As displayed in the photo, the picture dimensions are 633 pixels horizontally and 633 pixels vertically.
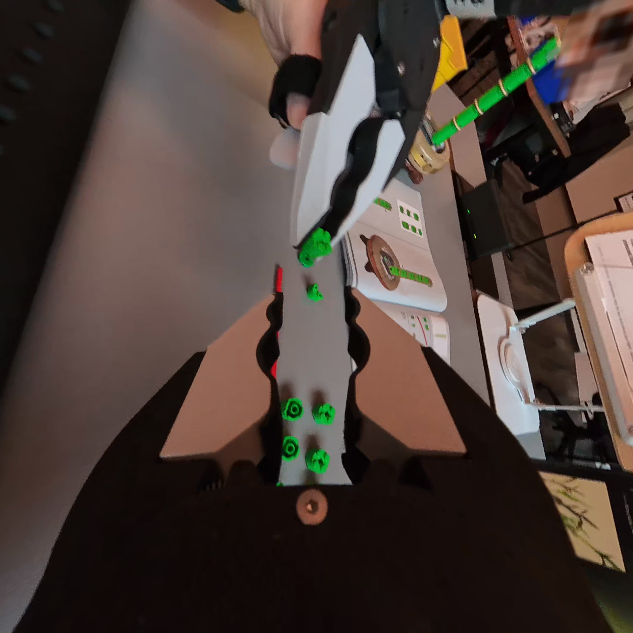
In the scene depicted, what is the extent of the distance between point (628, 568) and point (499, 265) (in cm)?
48.5

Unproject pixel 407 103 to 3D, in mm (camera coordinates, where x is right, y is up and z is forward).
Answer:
(56, 131, 168)

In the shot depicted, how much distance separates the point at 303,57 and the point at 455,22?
1.493 feet

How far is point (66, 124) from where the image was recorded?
153 mm

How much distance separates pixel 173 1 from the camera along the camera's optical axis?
0.783ft

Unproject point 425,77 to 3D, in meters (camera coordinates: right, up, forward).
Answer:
(0.068, 0.149, 0.171)

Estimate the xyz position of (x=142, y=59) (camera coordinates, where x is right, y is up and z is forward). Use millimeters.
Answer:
(-133, 195, 209)

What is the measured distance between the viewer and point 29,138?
13.9 centimetres

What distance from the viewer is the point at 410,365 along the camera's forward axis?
8.8 centimetres

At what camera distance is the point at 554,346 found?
3.051 metres

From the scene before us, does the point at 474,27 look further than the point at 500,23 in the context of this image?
Yes

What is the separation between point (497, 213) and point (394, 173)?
0.393 metres

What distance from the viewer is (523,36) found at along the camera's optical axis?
71.26 inches

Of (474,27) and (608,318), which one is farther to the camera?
(474,27)

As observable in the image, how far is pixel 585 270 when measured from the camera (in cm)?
34.1

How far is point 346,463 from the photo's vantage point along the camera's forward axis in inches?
9.01

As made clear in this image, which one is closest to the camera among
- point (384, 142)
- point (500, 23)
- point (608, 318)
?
point (384, 142)

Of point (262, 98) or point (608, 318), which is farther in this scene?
point (608, 318)

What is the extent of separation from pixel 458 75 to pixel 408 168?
302.8cm

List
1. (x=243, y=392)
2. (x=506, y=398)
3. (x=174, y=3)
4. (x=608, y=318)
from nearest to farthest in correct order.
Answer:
(x=243, y=392) < (x=174, y=3) < (x=608, y=318) < (x=506, y=398)

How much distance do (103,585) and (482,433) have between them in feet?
0.260

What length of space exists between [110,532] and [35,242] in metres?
0.154

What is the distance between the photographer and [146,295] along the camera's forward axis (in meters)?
0.172
